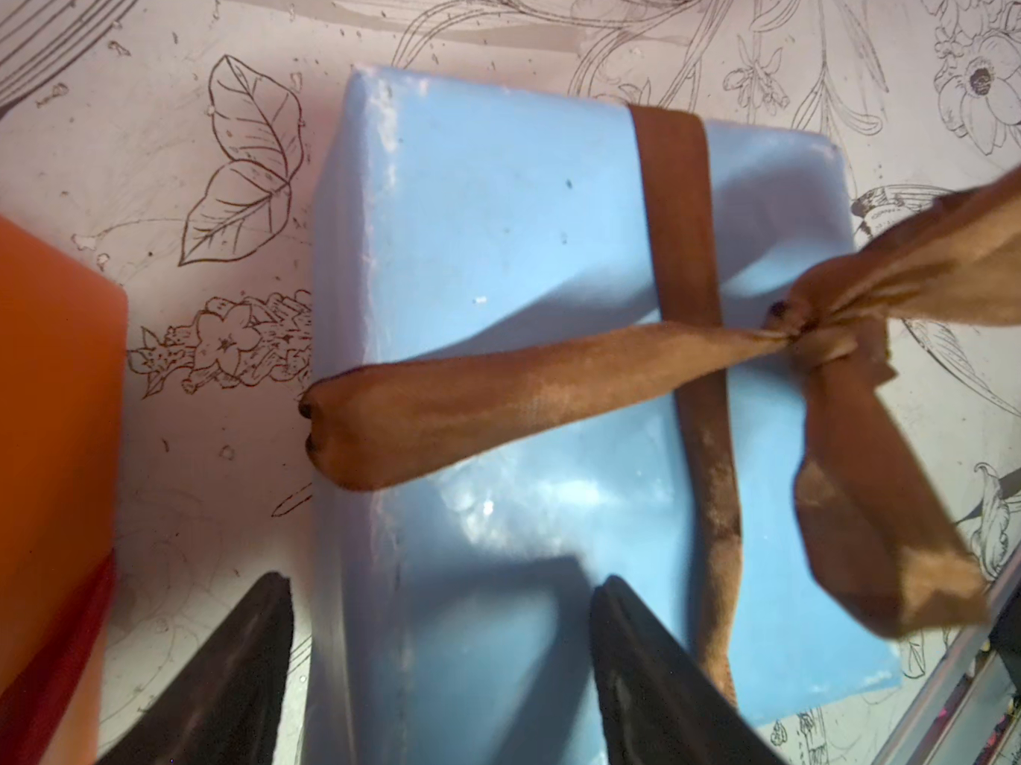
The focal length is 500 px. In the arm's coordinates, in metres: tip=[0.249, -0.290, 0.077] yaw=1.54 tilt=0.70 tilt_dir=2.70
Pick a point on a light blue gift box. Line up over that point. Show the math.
Light blue gift box: at (478, 215)
Where the gripper would land: (444, 604)
Offset right in the image ≈ 0.004 m
Offset up in the image ≈ 0.069 m
Image right, in the arm's axes = (cos(yaw), sin(yaw)) = (cos(1.54), sin(1.54)) = (0.031, 1.000)
Image up, in the arm's axes = (-sin(yaw), cos(yaw)) = (-1.000, 0.031)
Move = offset right × image right + offset up × image up = 0.004 × (0.031, 1.000) + 0.069 × (-1.000, 0.031) = (-0.069, 0.006) m
Target = tip + move = (0.249, -0.290) + (-0.069, 0.006) = (0.180, -0.284) m
Length of the move = √((-0.069)² + 0.006²) = 0.069 m
Lined up to begin with (within 0.02 m)? 0.069 ≥ 0.02, so no
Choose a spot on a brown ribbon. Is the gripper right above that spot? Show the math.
Brown ribbon: at (981, 259)
Where the gripper would land: (444, 604)
Offset right in the image ≈ 0.080 m
Offset up in the image ≈ 0.057 m
Image right, in the arm's axes = (cos(yaw), sin(yaw)) = (cos(1.54), sin(1.54)) = (0.031, 1.000)
Image up, in the arm's axes = (-sin(yaw), cos(yaw)) = (-1.000, 0.031)
Move = offset right × image right + offset up × image up = 0.080 × (0.031, 1.000) + 0.057 × (-1.000, 0.031) = (-0.055, 0.082) m
Target = tip + move = (0.249, -0.290) + (-0.055, 0.082) = (0.194, -0.208) m
Length of the move = √((-0.055)² + 0.082²) = 0.099 m
Lined up (within 0.02 m)? 0.099 ≥ 0.02, so no
